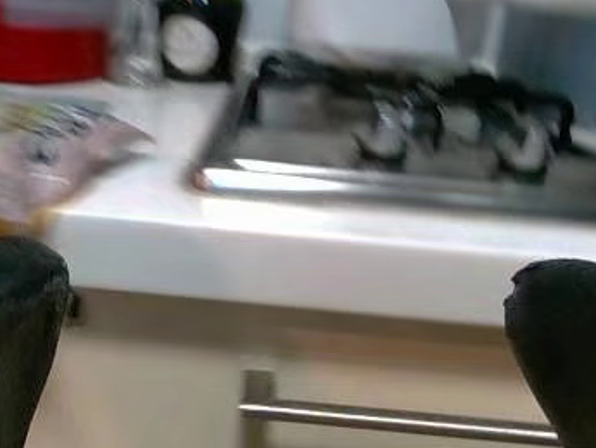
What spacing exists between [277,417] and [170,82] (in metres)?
0.45

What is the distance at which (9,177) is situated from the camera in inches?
10.87

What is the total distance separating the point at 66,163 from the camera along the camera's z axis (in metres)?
0.29

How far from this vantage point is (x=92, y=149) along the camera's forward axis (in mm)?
313

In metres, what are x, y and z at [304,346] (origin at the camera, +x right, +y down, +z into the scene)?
(0.002, 0.059, 0.338)

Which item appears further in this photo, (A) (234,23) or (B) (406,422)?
(A) (234,23)

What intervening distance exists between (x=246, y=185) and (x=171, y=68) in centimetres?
39.3

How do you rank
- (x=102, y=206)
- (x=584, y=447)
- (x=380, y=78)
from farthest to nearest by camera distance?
(x=380, y=78) → (x=102, y=206) → (x=584, y=447)

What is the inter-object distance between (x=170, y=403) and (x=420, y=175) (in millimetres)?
175

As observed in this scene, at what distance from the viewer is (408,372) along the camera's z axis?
0.34 meters

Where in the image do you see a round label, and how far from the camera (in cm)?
[192, 47], 69.5 cm

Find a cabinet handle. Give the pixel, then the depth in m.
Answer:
[396, 416], 0.334 m

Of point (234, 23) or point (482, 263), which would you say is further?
point (234, 23)

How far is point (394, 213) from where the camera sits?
350 millimetres

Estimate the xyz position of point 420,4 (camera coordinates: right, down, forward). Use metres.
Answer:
(0.099, -0.180, 0.573)

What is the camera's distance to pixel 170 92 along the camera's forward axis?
2.116ft

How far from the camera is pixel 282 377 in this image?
343 millimetres

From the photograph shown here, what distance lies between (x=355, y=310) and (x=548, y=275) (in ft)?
0.73

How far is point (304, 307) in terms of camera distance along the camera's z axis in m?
0.32
